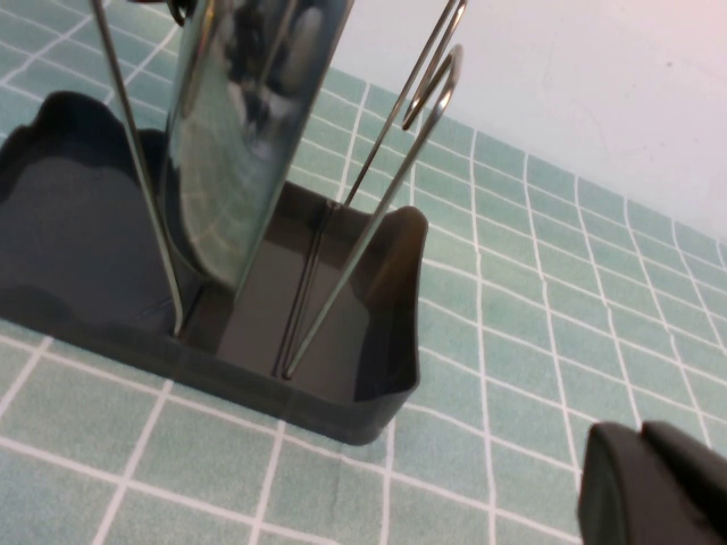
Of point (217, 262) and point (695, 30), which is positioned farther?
point (695, 30)

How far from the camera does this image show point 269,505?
26.3 centimetres

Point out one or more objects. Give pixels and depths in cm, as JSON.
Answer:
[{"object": "lid", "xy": [251, 125], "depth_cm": 18.7}, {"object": "dark tray", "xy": [78, 227], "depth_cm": 32.5}]

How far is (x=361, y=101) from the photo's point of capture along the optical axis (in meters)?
0.54

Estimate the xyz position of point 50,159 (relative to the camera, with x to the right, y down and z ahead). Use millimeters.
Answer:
(-155, -64, 347)

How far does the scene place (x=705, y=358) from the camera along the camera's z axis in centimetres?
48.0

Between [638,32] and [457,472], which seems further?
[638,32]

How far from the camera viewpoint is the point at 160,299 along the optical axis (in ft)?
1.03

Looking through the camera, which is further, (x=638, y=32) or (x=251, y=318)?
(x=638, y=32)

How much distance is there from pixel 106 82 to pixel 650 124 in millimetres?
412

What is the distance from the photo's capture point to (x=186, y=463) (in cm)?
26.0

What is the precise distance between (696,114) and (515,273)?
23.0cm

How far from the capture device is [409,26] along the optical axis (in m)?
0.54

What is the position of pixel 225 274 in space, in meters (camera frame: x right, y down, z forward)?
(-0.045, -0.004, 0.228)

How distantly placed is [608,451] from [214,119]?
0.13m

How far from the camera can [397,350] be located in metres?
0.33

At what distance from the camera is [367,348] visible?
1.135ft

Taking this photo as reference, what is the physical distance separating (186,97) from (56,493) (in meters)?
0.14
